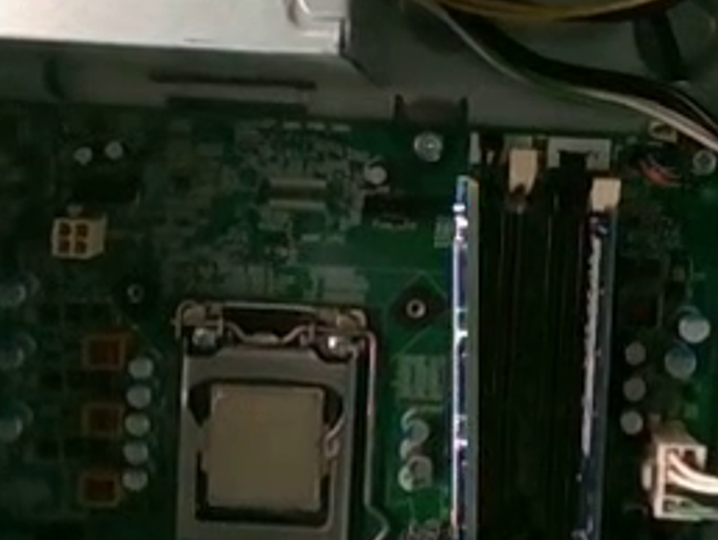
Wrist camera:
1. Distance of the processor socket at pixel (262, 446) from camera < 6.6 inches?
No
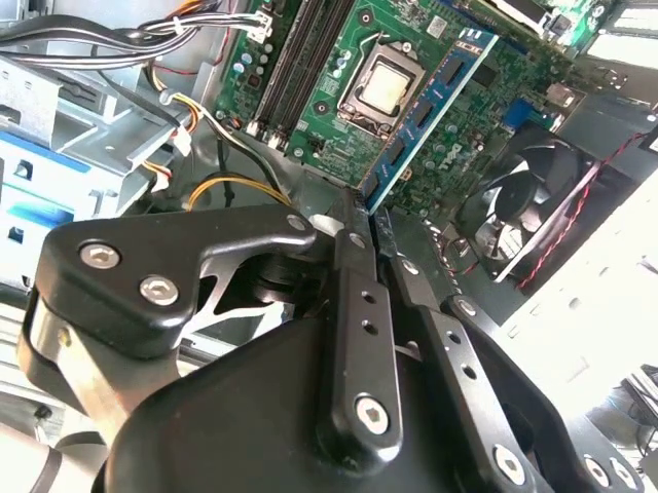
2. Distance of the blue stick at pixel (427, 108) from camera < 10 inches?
Yes
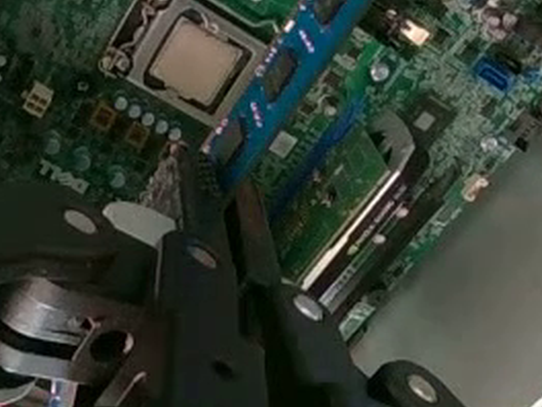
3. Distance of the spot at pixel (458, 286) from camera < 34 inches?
Yes
